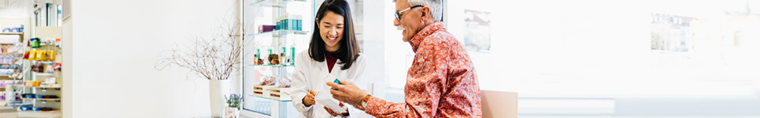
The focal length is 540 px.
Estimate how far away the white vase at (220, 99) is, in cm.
487.1
